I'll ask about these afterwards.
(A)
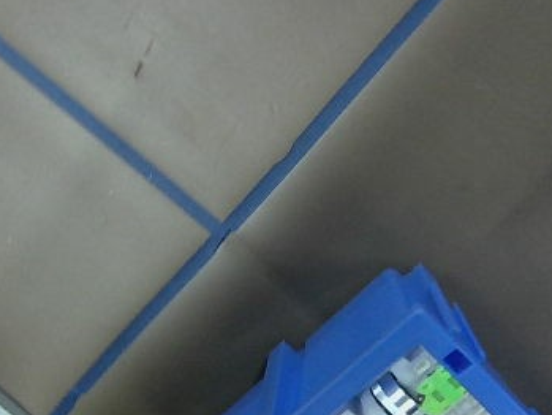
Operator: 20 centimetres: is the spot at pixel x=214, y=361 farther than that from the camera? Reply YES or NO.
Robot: YES.
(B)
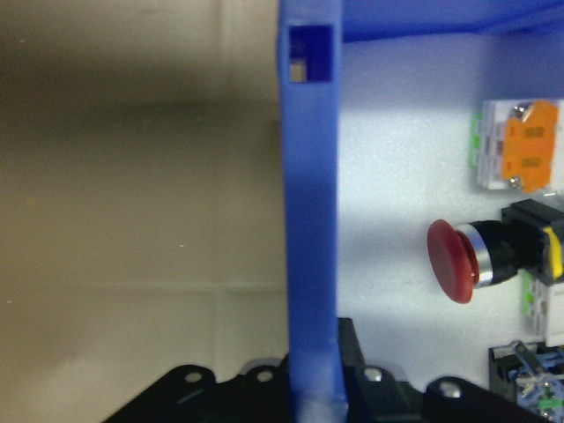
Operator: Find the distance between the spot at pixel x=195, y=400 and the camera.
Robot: 10.1 centimetres.
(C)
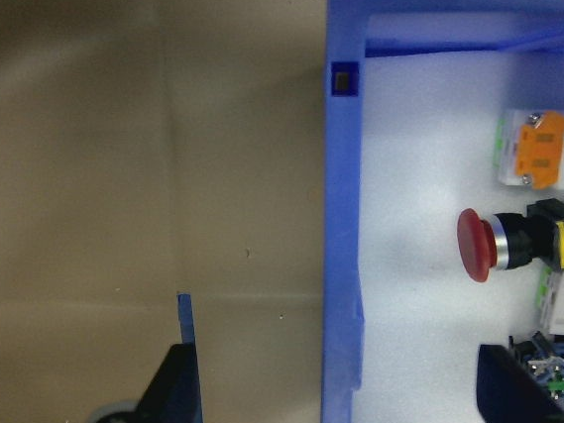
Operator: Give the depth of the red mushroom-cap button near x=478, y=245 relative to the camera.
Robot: 22.1 centimetres.
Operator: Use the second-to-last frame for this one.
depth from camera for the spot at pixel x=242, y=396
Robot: 10.4 centimetres.
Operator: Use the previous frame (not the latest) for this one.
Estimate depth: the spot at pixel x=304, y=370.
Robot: 10.0 centimetres.
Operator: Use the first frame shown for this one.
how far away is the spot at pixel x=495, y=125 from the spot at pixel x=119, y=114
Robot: 21.9 centimetres.
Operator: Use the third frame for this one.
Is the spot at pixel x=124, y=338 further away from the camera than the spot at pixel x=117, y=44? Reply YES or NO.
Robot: YES.
